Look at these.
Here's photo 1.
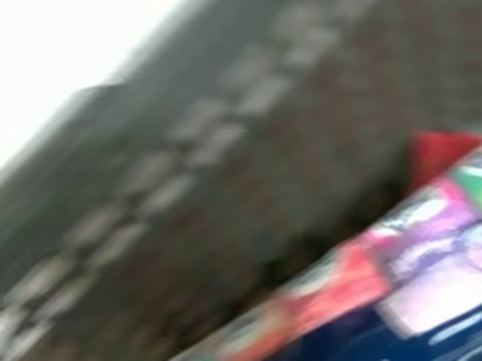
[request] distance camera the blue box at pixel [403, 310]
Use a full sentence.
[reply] The depth of the blue box at pixel [403, 310] is 30.3 centimeters.
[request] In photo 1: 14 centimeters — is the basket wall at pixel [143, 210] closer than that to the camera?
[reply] No.
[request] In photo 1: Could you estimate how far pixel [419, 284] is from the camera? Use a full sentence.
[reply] Seen from the camera, pixel [419, 284] lies at a depth of 30.4 centimeters.
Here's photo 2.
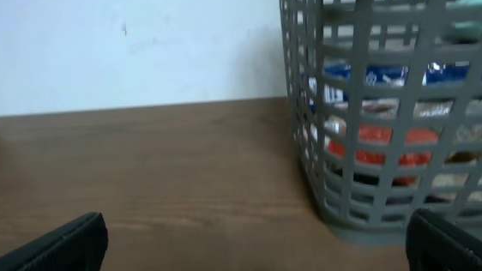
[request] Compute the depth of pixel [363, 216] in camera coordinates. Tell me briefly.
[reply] Measured from the camera, pixel [363, 216] is 26.0 centimeters away.
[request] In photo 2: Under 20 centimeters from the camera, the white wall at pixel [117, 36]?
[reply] No.
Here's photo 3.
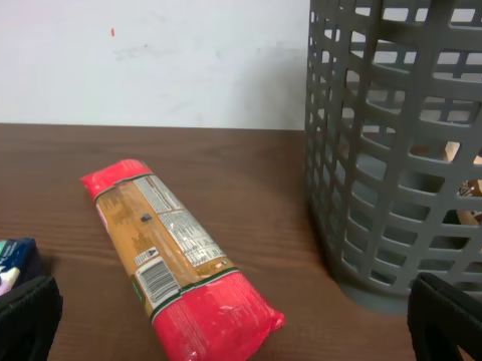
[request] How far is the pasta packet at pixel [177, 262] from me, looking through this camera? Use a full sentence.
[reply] The pasta packet at pixel [177, 262] is at a depth of 28.1 centimeters.
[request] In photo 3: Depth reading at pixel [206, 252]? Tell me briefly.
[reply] Pixel [206, 252] lies at roughly 29.3 centimeters from the camera.
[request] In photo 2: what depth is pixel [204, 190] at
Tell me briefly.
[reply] From the lens, pixel [204, 190] is about 37.0 centimeters away.
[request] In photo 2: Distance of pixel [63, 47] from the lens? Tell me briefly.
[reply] By my estimate, pixel [63, 47] is 56.6 centimeters from the camera.
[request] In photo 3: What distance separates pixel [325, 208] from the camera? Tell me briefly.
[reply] Pixel [325, 208] lies at roughly 31.0 centimeters from the camera.
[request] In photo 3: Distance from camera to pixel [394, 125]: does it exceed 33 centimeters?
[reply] No.
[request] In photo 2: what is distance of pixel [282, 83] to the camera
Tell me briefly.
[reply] Pixel [282, 83] is at a depth of 61.5 centimeters.
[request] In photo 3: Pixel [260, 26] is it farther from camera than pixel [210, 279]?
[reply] Yes.
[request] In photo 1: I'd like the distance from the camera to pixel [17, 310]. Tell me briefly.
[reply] In camera coordinates, pixel [17, 310] has a depth of 28.8 centimeters.
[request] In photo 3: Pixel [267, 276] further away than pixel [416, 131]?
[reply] Yes.
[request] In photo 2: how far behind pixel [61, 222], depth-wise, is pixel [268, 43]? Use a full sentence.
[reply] Relative to the camera, pixel [268, 43] is deeper than pixel [61, 222] by 23.6 centimeters.
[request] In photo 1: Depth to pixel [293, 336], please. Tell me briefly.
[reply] The depth at pixel [293, 336] is 32.4 centimeters.
